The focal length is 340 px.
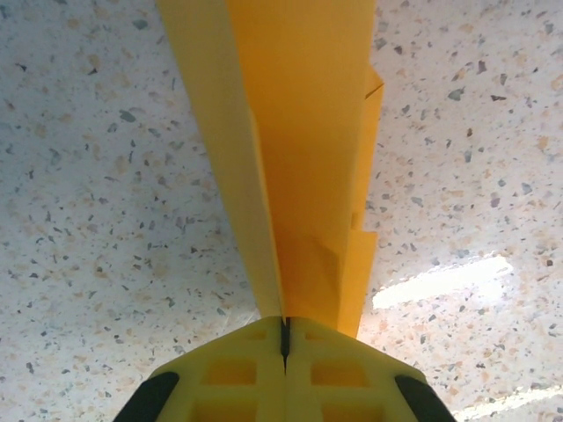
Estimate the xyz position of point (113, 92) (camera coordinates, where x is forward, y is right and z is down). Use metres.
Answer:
(0.102, -0.051, -0.036)

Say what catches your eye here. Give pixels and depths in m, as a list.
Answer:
- narrow folded orange paper plane [303,132]: 0.101 m

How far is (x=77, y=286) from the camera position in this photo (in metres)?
0.115

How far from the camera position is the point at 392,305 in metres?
0.112

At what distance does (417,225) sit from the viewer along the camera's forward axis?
0.107m

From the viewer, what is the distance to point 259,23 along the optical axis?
0.312ft

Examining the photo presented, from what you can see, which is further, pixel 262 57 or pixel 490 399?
pixel 490 399

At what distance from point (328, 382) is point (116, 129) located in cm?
9.2

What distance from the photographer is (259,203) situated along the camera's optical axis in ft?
0.337

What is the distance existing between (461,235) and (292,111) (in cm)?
6.5

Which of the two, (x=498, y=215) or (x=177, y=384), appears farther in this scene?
(x=498, y=215)

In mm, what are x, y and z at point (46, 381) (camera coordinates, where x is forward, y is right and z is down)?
(123, -85, 62)

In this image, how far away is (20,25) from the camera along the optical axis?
100mm

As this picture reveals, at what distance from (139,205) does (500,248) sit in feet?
0.378

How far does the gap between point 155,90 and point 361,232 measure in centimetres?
7.6

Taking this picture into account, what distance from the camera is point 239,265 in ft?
0.366

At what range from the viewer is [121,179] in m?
0.108
